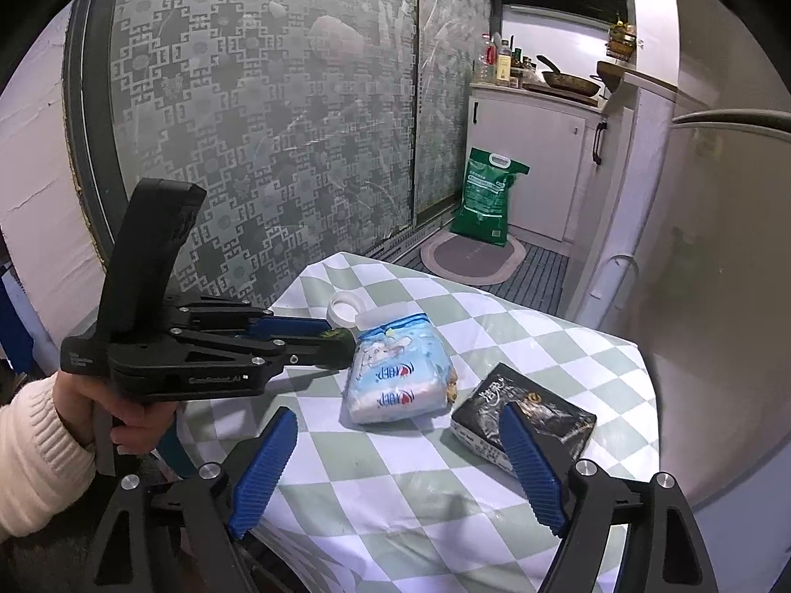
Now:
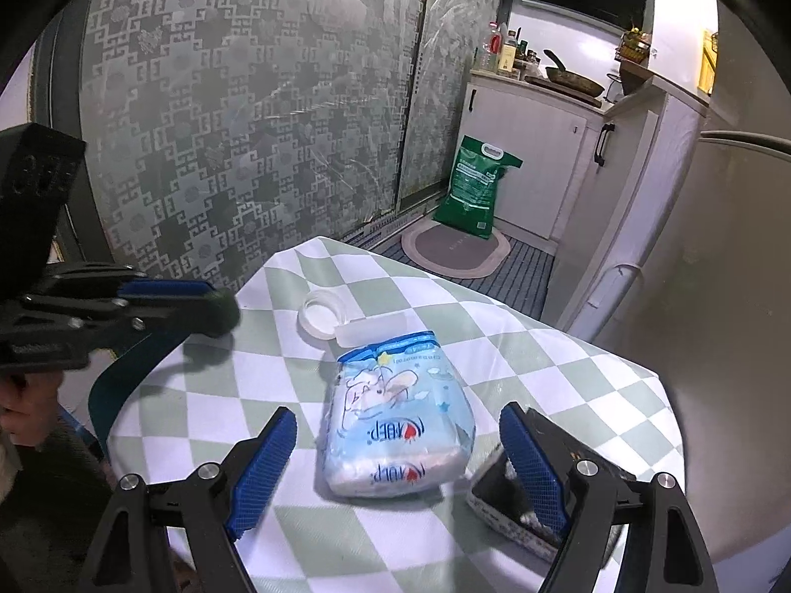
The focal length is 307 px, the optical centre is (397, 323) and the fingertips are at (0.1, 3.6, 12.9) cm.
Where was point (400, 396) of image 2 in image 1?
[399, 352]
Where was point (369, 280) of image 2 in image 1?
[381, 282]
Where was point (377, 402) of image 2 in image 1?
[383, 357]
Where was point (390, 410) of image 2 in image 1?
[391, 360]
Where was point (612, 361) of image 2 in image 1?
[586, 333]
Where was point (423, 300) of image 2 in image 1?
[423, 294]
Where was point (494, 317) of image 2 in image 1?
[480, 303]
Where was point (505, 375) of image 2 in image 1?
[487, 345]
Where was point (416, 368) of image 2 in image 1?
[411, 334]
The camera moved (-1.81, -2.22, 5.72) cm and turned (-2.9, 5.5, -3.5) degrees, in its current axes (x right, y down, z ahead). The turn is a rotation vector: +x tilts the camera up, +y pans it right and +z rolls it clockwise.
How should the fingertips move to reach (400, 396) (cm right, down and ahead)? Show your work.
Match in image 1: (399, 352)
Lens distortion: small
Without the rotation = (399, 352) rotated by (2.9, -5.5, 3.5) degrees = (368, 336)
Shift in y = 336 - 396 = -60 px
Pixels from centre = 336 - 323 = 13 px
Depth = (focal length × move down - pixels from centre × move ahead) / shift = (307 × (-2.22) - 13 × 5.72) / (-60) = (-681.54 - 74.36) / (-60) = -755.9 / (-60) = 12.6 cm
Right of the camera = (x - centre x) × depth / focal length = (400 - 397) × 12.6 / 307 = 0.1 cm
Down from the camera = (y - centre y) × depth / focal length = (396 - 323) × 12.6 / 307 = 3.0 cm
Offset = (right, down, depth) - fingertips = (0.1, 3.0, 12.6) - (0.1, 3.6, 12.9) = (0.0, -0.6, -0.3) cm
Between the fingers? yes
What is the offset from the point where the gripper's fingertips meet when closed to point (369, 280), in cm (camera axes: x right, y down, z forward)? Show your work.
Match in image 1: (381, 282)
Lens distortion: small
Without the rotation = (381, 282) rotated by (2.9, -5.5, 3.5) degrees = (354, 264)
Shift in y = 264 - 280 = -16 px
Pixels from centre = 264 - 323 = -59 px
Depth = (focal length × move down - pixels from centre × move ahead) / shift = (307 × (-2.22) - (-59) × 5.72) / (-16) = (-681.54 - (-337.48)) / (-16) = -344.06 / (-16) = 21.5 cm
Right of the camera = (x - centre x) × depth / focal length = (369 - 397) × 21.5 / 307 = -2.0 cm
Down from the camera = (y - centre y) × depth / focal length = (280 - 323) × 21.5 / 307 = -3.0 cm
Offset = (right, down, depth) - fingertips = (-2.0, -3.0, 21.5) - (0.1, 3.6, 12.9) = (-2.1, -6.6, 8.6) cm
Between the fingers? no
